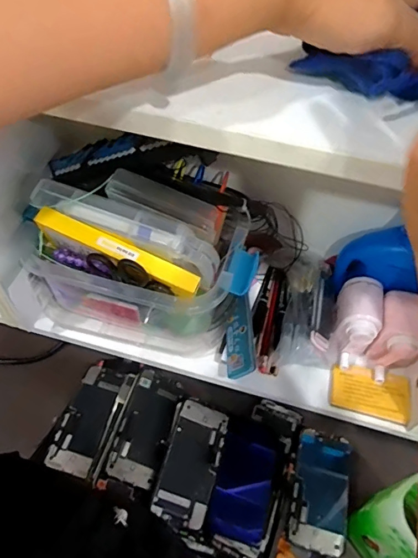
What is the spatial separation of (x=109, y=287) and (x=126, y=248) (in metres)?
0.060

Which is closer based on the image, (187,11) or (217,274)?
(187,11)

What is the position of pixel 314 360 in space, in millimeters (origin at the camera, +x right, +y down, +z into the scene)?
(125, 97, 501)

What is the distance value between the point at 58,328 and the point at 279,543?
0.378m

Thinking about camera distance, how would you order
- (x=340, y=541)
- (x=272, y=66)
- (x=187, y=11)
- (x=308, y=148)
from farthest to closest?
(x=340, y=541), (x=272, y=66), (x=308, y=148), (x=187, y=11)

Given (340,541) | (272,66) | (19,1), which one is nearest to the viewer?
(19,1)

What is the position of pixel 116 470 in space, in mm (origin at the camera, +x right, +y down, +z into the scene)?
(-113, 235, 517)

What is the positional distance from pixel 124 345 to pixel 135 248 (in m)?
0.170

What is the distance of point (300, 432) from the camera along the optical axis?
59.1 centimetres

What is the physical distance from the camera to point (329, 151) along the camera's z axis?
0.233 metres

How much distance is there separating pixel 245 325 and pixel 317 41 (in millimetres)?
332

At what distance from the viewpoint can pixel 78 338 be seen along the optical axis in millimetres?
538

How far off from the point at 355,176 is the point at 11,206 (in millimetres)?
371

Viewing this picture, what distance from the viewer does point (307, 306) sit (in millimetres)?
529

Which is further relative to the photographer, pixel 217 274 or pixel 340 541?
pixel 340 541

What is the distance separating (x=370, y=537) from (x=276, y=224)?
0.376 m

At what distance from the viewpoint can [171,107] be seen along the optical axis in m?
0.250

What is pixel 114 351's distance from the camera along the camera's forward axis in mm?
542

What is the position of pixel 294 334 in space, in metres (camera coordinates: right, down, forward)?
(0.105, 0.068, 0.515)

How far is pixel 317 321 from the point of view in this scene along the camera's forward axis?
0.513 meters

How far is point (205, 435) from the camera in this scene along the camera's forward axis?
55.6 centimetres

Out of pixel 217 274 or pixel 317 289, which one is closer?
pixel 217 274

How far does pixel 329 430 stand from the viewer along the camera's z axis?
23.82 inches
